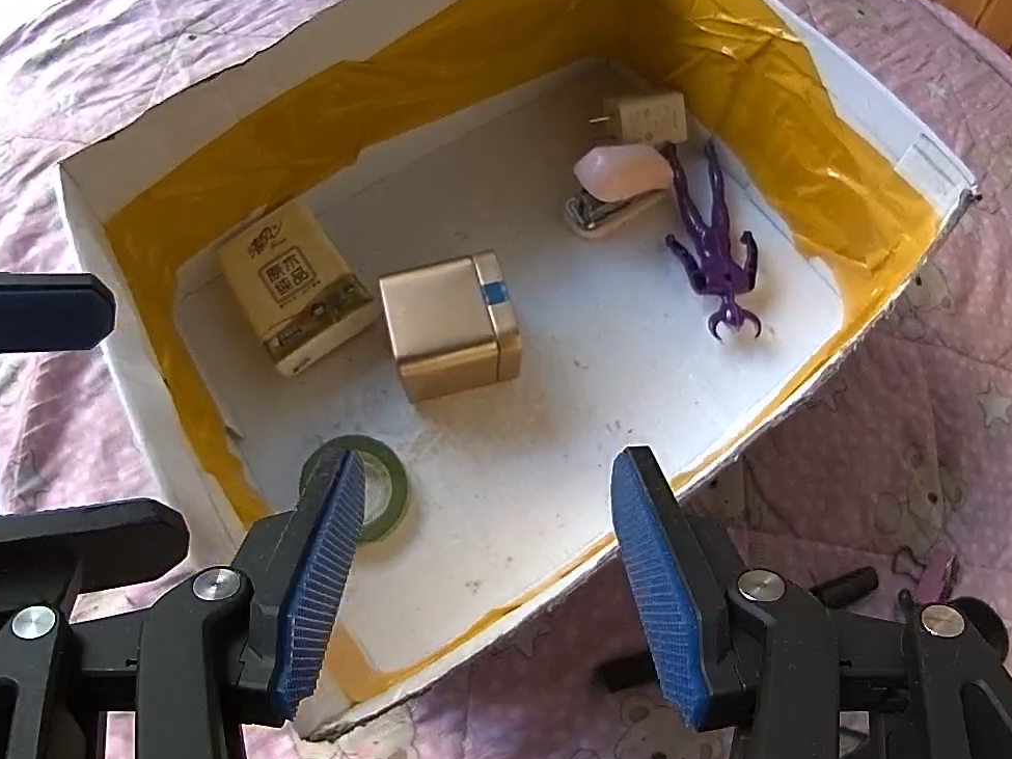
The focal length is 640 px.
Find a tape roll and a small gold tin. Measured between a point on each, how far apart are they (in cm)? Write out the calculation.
Tape roll: pixel (382, 471), depth ≈ 26.8 cm
Small gold tin: pixel (450, 322), depth ≈ 25.8 cm
Gap in the image plane ≈ 7.2 cm
Depth gap = 26.8 - 25.8 = 1.0 cm
Distance = √(gap in the image plane² + depth gap²) = √(7.2² + 1.0²) = 7.3 cm
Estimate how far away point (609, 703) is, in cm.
22.6
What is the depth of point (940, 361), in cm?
29.2
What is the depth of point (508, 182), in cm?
34.5
